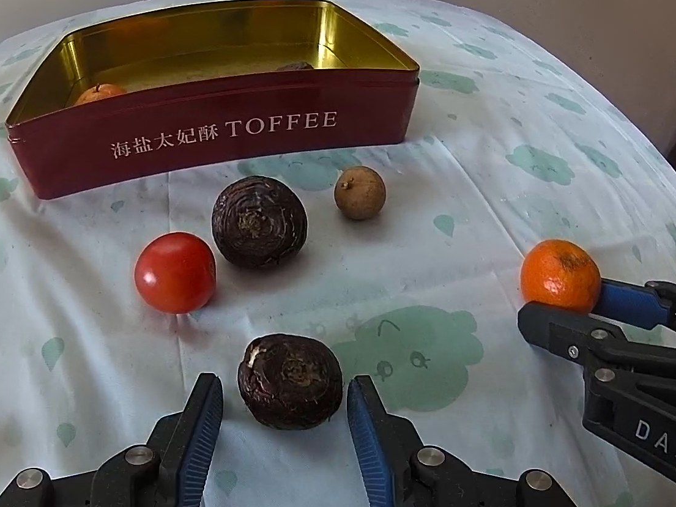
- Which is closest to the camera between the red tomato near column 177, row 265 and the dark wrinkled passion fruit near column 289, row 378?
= dark wrinkled passion fruit
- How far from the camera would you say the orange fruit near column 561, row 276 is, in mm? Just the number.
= 128
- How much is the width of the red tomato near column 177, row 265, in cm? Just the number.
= 3.0
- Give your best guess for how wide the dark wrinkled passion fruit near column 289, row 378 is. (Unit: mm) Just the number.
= 32
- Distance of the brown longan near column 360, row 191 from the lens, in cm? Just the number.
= 16.2
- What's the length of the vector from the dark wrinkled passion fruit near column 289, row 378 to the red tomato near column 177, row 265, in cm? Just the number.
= 5.6
